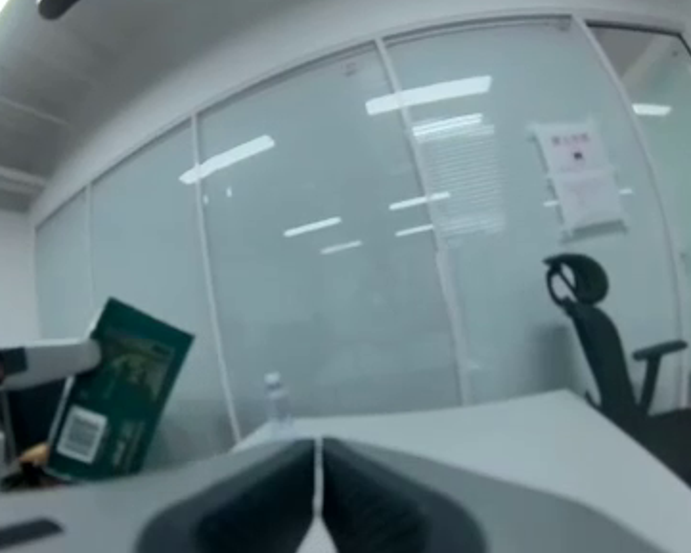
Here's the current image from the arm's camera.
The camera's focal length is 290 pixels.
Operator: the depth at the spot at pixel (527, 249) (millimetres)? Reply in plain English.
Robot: In this image, the depth of the spot at pixel (527, 249) is roughly 1053 mm.
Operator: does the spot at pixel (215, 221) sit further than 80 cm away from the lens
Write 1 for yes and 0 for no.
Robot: 1
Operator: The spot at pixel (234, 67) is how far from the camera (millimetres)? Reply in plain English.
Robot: Seen from the camera, the spot at pixel (234, 67) lies at a depth of 1470 mm.
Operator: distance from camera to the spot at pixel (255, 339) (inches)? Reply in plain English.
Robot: From the lens, the spot at pixel (255, 339) is about 50.1 in away.
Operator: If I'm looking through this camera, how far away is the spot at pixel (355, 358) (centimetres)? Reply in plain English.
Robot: Relative to the camera, the spot at pixel (355, 358) sits at a depth of 116.3 cm.
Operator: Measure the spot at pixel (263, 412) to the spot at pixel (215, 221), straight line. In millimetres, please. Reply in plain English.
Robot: A straight line from the spot at pixel (263, 412) to the spot at pixel (215, 221) would be 991 mm long.
